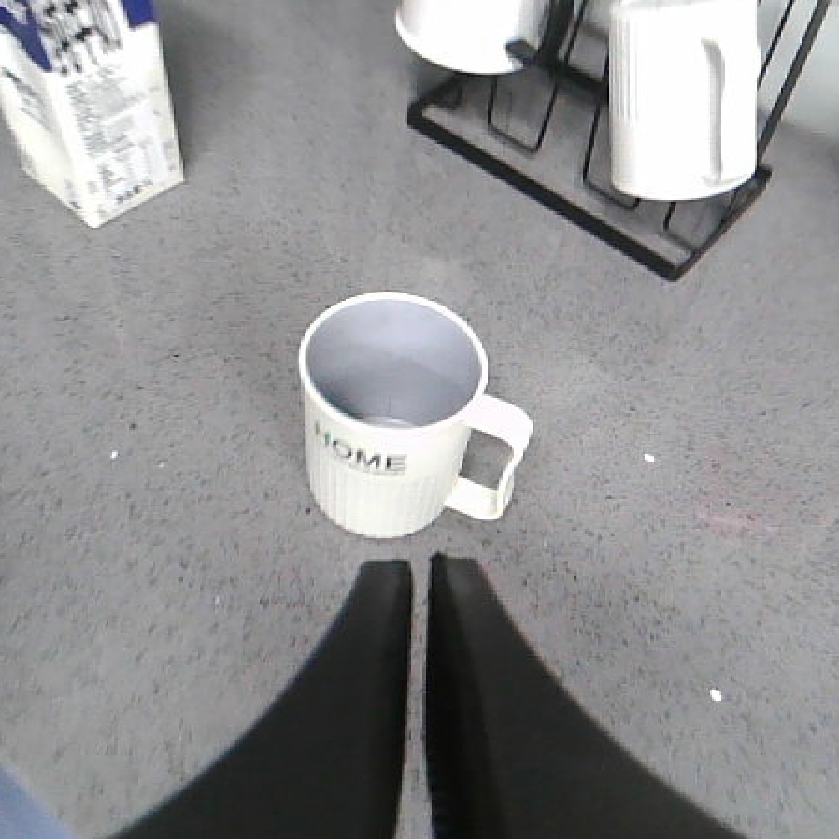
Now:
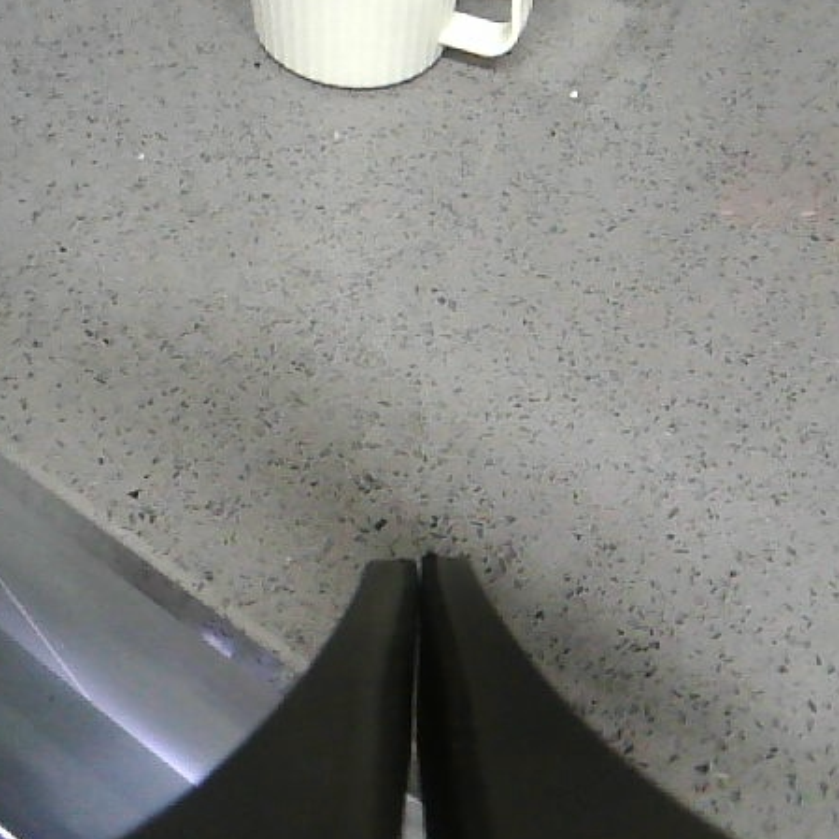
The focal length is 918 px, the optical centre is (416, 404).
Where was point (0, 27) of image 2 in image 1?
[122, 472]
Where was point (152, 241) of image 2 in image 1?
[218, 682]
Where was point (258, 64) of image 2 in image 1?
[309, 510]
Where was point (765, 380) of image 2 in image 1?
hidden
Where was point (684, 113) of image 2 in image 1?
[629, 563]
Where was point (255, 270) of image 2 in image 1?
hidden
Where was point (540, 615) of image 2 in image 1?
out of view
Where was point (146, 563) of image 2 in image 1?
out of view
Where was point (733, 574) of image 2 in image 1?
out of view
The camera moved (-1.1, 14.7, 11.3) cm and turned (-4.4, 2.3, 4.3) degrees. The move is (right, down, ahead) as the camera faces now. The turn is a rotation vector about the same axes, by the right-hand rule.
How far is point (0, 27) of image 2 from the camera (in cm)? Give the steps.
Same point in image 1: (122, 472)
Lens distortion: small
With the camera's turn undone = (122, 472) rotated by (4.4, -2.3, -4.3) degrees = (85, 425)
Disparity in y = 425 - 27 = 398 px
Pixels from centre = 425 - 404 = 21 px
Depth = (focal length * move down - pixels from centre * move ahead) / disparity = (918 * 14.7 - 21 * 11.3) / 398 = (13494.6 - 237.3) / 398 = 13257.3 / 398 = 33.3 cm
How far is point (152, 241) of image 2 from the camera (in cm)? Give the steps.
Same point in image 1: (218, 682)
Lens distortion: small
With the camera's turn undone = (218, 682) rotated by (4.4, -2.3, -4.3) degrees = (202, 624)
Disparity in y = 624 - 241 = 383 px
Pixels from centre = 624 - 404 = 220 px
Depth = (focal length * move down - pixels from centre * move ahead) / disparity = (918 * 14.7 - 220 * 11.3) / 383 = (13494.6 - 2486) / 383 = 11008.6 / 383 = 28.7 cm
